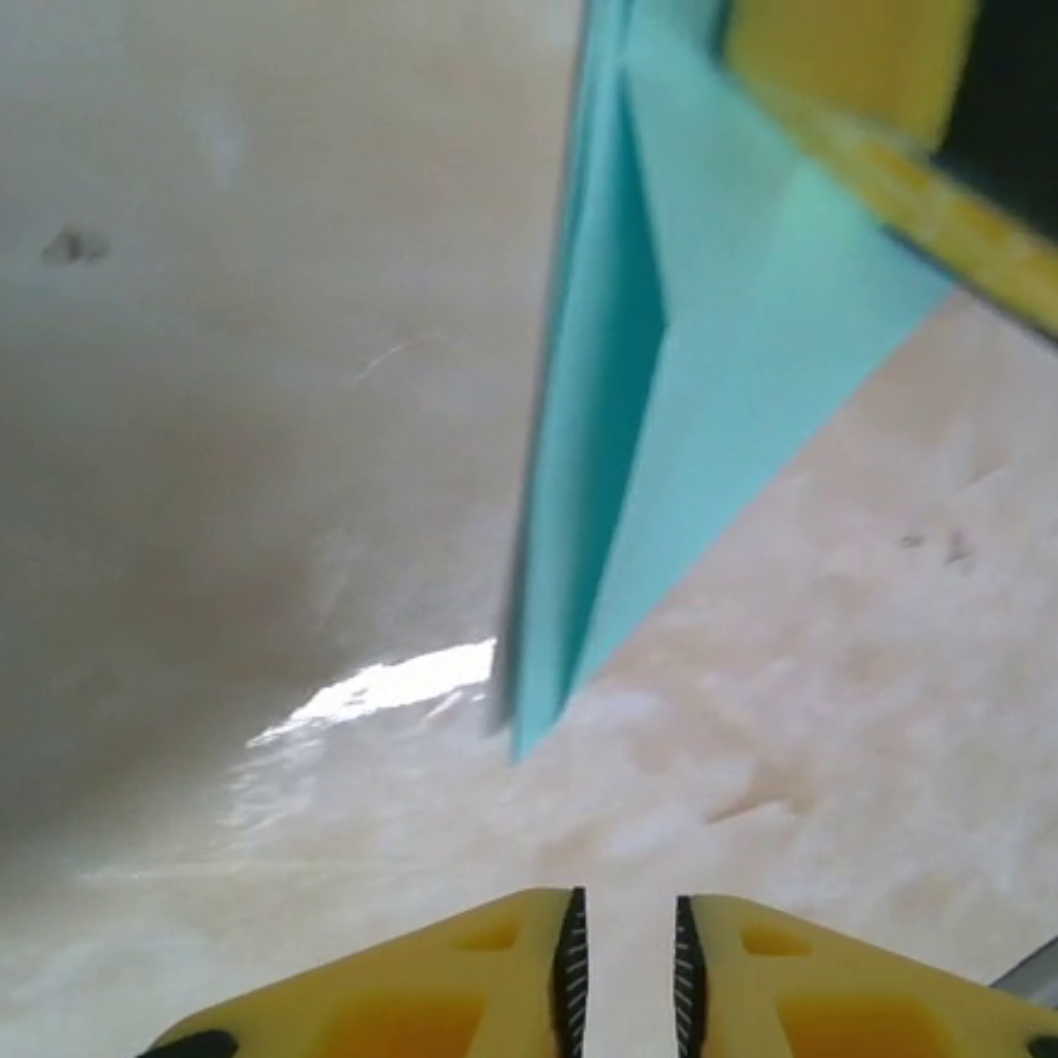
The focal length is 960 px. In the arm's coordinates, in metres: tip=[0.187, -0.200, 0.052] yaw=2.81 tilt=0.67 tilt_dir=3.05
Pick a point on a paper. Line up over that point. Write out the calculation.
Paper: pixel (729, 296)
Where the gripper would land: (434, 768)
Gap right in the picture ≈ 0.048 m
Gap up in the picture ≈ 0.060 m
Picture right, in the arm's axes = (cos(yaw), sin(yaw)) = (cos(2.81), sin(2.81)) = (-0.946, 0.326)
Picture up, in the arm's axes = (-sin(yaw), cos(yaw)) = (-0.326, -0.946)
Move = gap right × picture right + gap up × picture up = 0.048 × (-0.946, 0.326) + 0.060 × (-0.326, -0.946) = (-0.065, -0.041) m
Goal = tip + move = (0.187, -0.200) + (-0.065, -0.041) = (0.122, -0.241) m
Length of the move = √((-0.065)² + (-0.041)²) = 0.077 m
Lined up before the move (within 0.02 m)? 0.077 ≥ 0.02, so no
